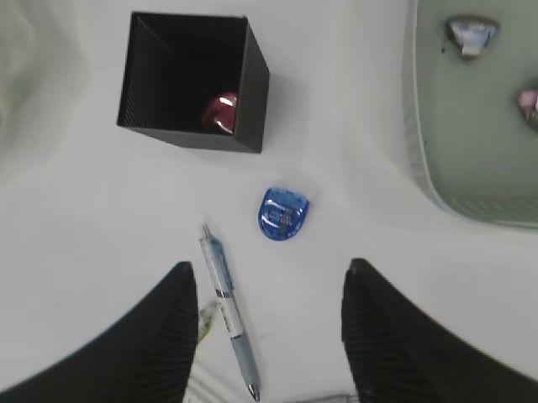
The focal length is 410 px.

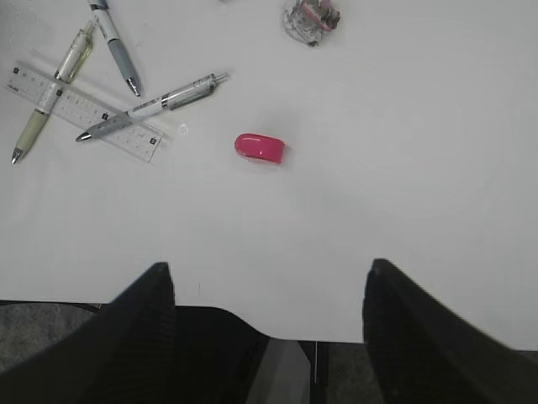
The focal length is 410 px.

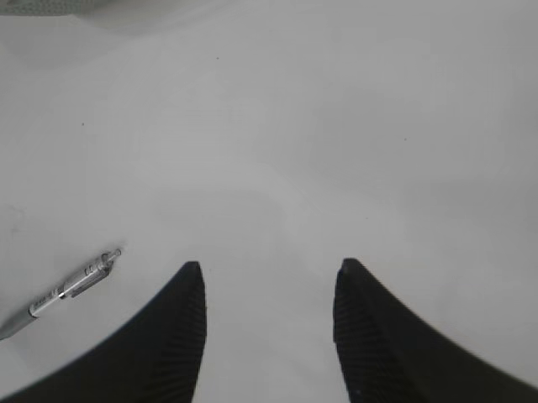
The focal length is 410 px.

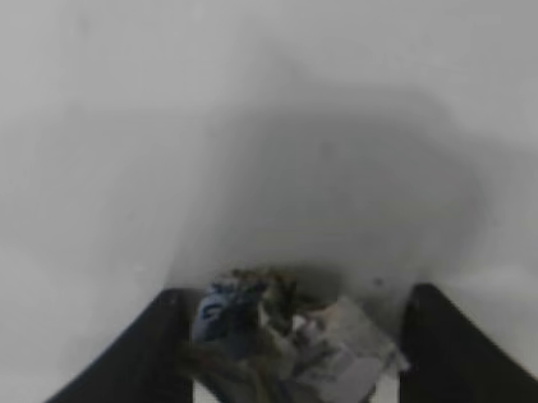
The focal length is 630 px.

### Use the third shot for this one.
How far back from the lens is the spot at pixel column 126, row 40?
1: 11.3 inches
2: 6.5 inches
1: 11.3 inches

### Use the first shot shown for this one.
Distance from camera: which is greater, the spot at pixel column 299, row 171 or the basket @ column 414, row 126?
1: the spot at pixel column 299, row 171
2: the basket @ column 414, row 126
1: the spot at pixel column 299, row 171

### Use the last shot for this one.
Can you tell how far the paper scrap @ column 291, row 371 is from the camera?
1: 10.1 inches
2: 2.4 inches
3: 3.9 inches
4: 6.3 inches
3: 3.9 inches

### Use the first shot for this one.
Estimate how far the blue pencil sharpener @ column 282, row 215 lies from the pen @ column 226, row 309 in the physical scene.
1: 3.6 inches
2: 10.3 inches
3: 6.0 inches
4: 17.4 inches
1: 3.6 inches

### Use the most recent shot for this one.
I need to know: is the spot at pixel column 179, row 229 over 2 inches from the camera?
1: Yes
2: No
1: Yes

